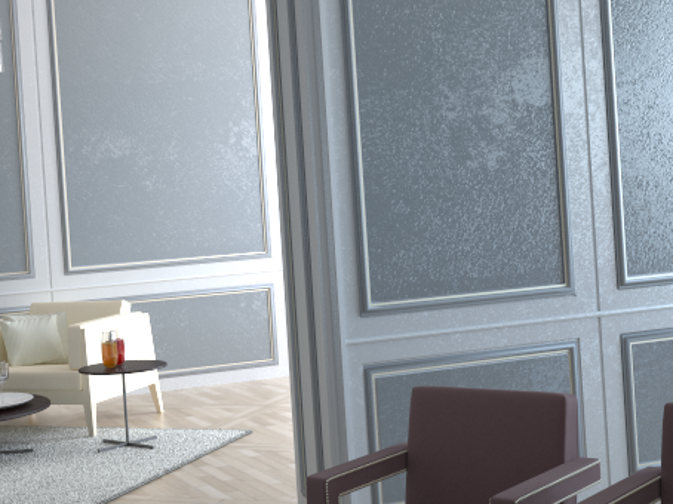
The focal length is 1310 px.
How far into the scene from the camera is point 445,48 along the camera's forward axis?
440 cm

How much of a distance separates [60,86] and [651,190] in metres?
3.93

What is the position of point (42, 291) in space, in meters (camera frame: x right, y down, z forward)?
(-1.69, 0.23, 7.48)

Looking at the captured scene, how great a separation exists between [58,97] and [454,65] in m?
3.68

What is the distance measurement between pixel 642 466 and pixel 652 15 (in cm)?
160

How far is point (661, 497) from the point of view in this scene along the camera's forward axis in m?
3.08

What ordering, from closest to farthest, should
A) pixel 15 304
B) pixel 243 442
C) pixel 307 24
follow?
pixel 307 24, pixel 243 442, pixel 15 304

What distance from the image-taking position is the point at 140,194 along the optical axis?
7715 millimetres

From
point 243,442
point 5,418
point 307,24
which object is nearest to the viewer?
point 307,24

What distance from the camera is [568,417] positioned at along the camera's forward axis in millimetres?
3284

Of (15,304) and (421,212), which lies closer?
(421,212)

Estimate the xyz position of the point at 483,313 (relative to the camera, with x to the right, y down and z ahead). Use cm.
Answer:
(49, 21, 448)

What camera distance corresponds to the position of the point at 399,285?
4346 millimetres

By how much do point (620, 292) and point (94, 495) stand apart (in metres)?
2.16

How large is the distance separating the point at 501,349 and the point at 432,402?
1080mm

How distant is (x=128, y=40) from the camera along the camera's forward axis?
766 cm

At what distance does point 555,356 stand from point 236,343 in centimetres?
365

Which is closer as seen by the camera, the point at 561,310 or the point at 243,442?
the point at 561,310

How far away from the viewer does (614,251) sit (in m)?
4.69

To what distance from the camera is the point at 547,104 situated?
4567 millimetres

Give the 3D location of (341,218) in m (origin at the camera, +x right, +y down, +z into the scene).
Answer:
(0.02, -0.11, 4.25)

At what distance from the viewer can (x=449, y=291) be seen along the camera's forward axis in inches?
174

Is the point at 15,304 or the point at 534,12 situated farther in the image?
the point at 15,304
